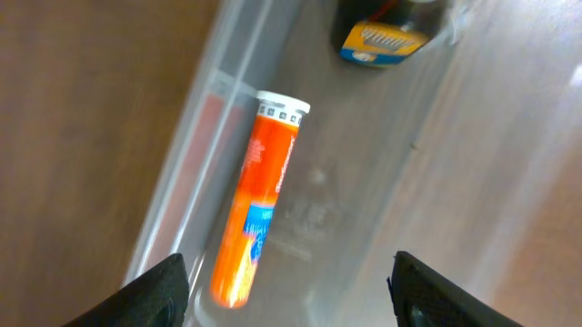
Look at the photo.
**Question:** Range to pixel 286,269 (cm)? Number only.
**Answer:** 22.2

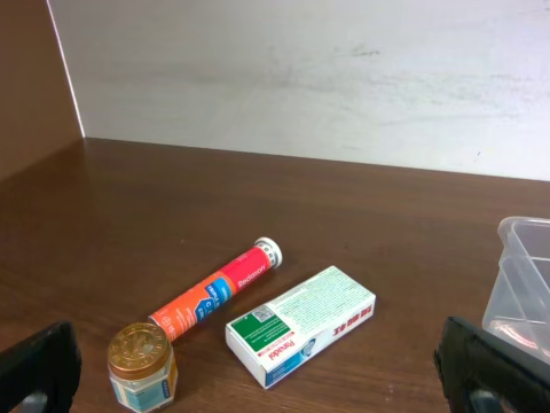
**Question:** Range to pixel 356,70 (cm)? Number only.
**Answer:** 55.4

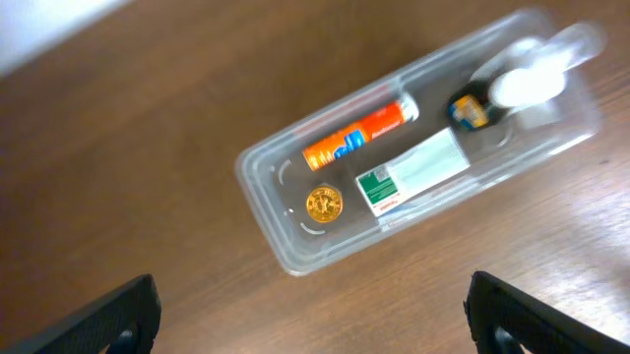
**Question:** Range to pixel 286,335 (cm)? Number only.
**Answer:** 40.4

